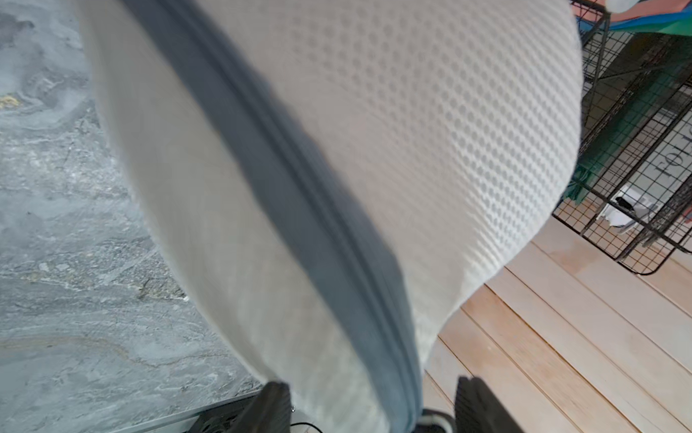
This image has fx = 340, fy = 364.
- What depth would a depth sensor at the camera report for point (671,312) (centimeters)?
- That's 52 centimetres.
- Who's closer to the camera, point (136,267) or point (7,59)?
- The nearer one is point (7,59).
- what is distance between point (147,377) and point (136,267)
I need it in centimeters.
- About 12 centimetres.
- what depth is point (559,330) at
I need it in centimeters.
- The depth is 59 centimetres.
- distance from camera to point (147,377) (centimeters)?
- Looks like 29 centimetres.
